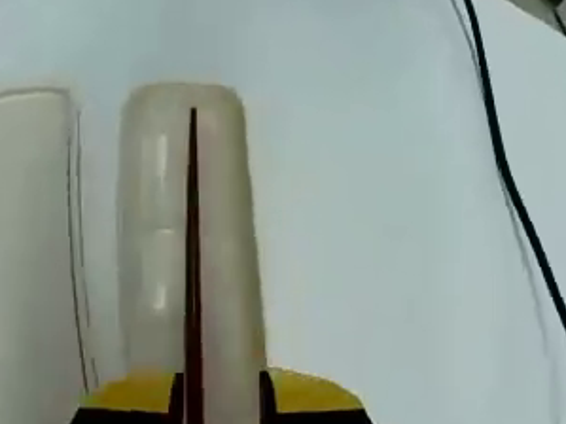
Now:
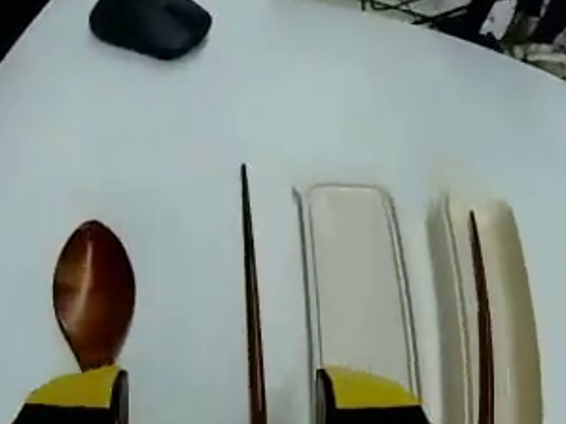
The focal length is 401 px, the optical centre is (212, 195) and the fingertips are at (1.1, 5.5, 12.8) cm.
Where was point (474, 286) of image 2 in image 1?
[182, 202]
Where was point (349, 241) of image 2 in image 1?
[13, 157]
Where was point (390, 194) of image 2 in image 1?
[78, 97]
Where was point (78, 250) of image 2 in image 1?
out of view
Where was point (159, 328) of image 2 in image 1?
out of view
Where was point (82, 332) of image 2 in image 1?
out of view
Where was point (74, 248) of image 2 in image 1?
out of view
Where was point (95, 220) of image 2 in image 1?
out of view
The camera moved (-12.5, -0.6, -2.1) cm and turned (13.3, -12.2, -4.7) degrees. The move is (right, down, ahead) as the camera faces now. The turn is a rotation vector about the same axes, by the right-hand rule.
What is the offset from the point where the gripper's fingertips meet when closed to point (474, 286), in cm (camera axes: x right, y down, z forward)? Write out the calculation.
In image 1: (182, 202)
Lens distortion: too large to triangulate
Estimated depth ≈ 18.6 cm
Right of the camera ≈ 14.7 cm
Down from the camera ≈ 5.2 cm
Offset = (right, down, depth) − fingertips = (14.7, 5.2, 18.6) − (1.1, 5.5, 12.8) = (13.6, -0.3, 5.8) cm
Would closing now pinch that exact spot? no
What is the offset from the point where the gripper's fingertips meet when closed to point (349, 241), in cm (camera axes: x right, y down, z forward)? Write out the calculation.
In image 1: (13, 157)
Lens distortion: too large to triangulate
Estimated depth ≈ 20.3 cm
Right of the camera ≈ 7.2 cm
Down from the camera ≈ 2.5 cm
Offset = (right, down, depth) − fingertips = (7.2, 2.5, 20.3) − (1.1, 5.5, 12.8) = (6.1, -3.0, 7.5) cm
Would closing now pinch that exact spot? no
